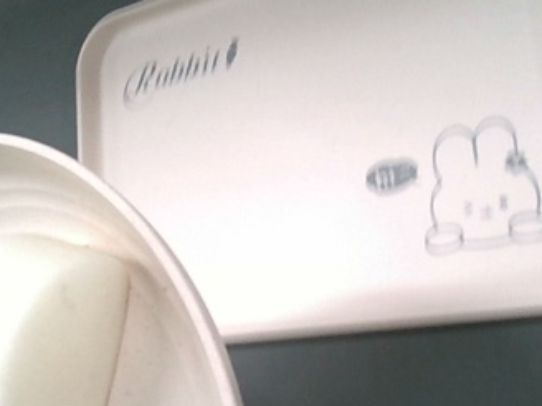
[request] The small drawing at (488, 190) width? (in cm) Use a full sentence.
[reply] The breadth of the small drawing at (488, 190) is about 5.0 cm.
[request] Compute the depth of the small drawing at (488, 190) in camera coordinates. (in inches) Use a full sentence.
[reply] The small drawing at (488, 190) lies at roughly 12.3 in from the camera.
